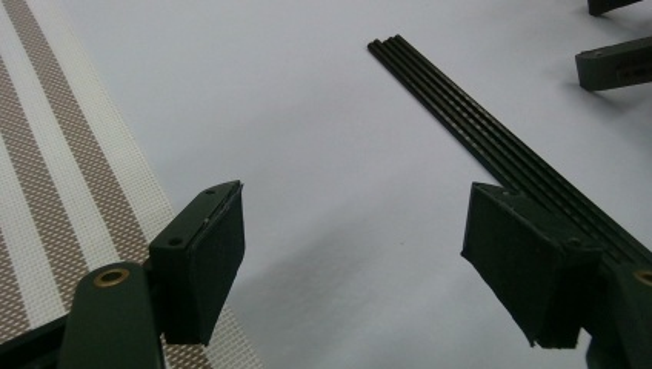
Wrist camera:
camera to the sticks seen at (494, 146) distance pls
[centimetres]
17.0 cm
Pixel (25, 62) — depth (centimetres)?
17.7 cm
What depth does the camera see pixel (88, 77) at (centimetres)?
17.5 cm
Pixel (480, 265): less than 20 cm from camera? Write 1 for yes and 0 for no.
1
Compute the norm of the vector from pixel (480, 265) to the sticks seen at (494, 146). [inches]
3.9 in
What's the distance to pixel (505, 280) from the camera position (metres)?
0.082 m
